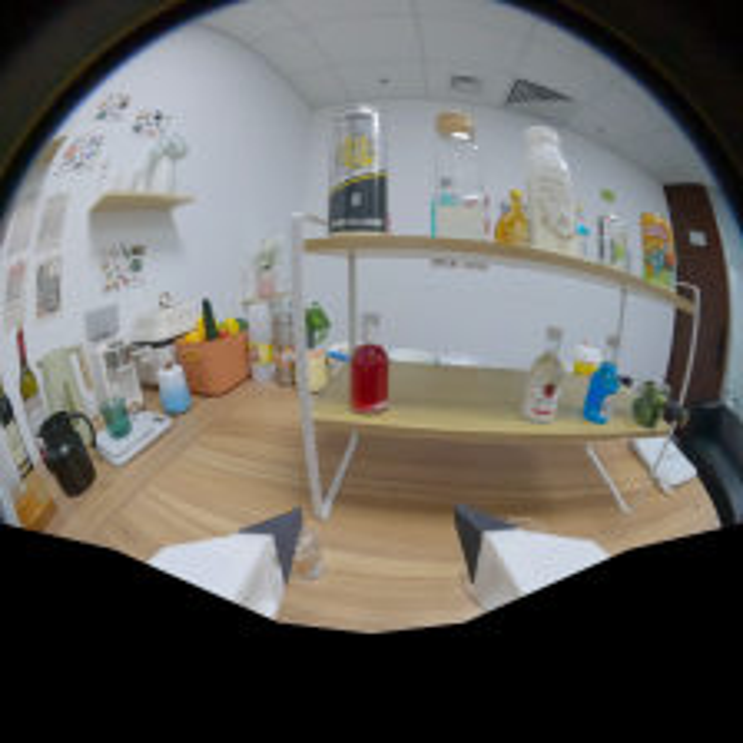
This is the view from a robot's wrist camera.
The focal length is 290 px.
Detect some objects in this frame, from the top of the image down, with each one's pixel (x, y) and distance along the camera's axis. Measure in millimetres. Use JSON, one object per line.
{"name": "clear glass bottle", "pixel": [459, 164], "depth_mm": 197}
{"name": "white bottle", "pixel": [548, 180], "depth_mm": 181}
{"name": "black beverage can", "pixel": [359, 184], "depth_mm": 211}
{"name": "clear glass bottle", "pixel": [512, 227], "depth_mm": 301}
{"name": "white bottle", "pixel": [260, 330], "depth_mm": 735}
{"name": "red liquid bottle", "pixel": [369, 366], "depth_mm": 274}
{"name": "orange basket", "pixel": [220, 366], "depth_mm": 666}
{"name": "clear glass bottle", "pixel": [545, 379], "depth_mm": 248}
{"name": "blue liquid bottle", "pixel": [602, 389], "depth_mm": 243}
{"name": "blue white bottle", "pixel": [174, 396], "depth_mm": 569}
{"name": "two-tier wooden shelf rack", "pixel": [482, 406], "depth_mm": 306}
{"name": "small glass jar", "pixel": [310, 552], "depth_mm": 238}

